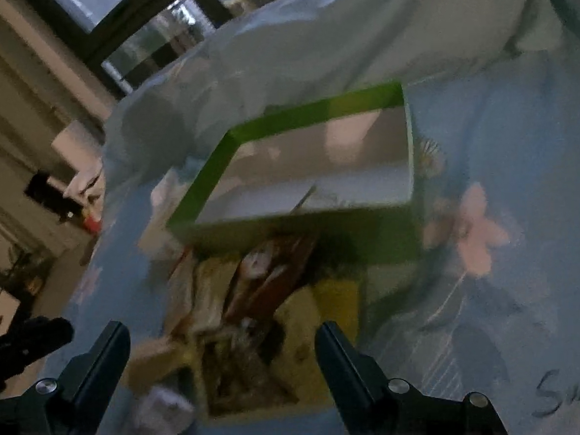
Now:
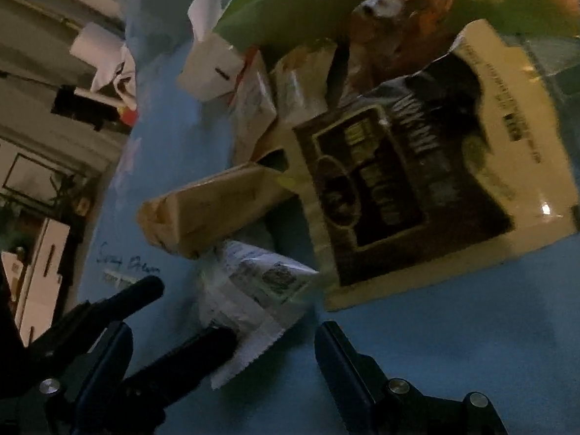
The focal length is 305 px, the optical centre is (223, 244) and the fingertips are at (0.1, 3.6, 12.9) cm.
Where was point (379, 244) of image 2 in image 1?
[228, 399]
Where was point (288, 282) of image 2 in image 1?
[180, 411]
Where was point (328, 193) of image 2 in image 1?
[206, 370]
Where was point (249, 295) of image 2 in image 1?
[161, 414]
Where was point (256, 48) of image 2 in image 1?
[191, 246]
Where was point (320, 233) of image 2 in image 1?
[200, 387]
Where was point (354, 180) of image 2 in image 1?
[218, 367]
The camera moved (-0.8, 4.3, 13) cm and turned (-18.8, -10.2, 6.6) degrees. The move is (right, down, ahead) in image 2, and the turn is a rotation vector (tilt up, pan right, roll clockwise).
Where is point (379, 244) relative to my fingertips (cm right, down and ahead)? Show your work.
Match in image 1: (228, 399)
Lens distortion: too large to triangulate
Estimated depth ~ 11.1 cm
Right of the camera ~ 6.3 cm
Down from the camera ~ 0.0 cm
From the fingertips = (right, down, depth) - fingertips = (6.3, 0.0, 11.1) - (0.1, 3.6, 12.9) = (6.2, -3.6, -1.8) cm
Would the fingertips close on that exact spot? no
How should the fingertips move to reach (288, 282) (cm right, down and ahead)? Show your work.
Match in image 1: (180, 411)
Lens distortion: too large to triangulate
Estimated depth ~ 12.2 cm
Right of the camera = (x - centre x) * depth / focal length = (288 - 223) * 12.2 / 305 = 2.6 cm
Down from the camera = (y - centre y) * depth / focal length = (282 - 244) * 12.2 / 305 = 1.5 cm
From the fingertips = (right, down, depth) - fingertips = (2.6, 1.5, 12.2) - (0.1, 3.6, 12.9) = (2.5, -2.1, -0.7) cm
Would the fingertips close on that exact spot? no
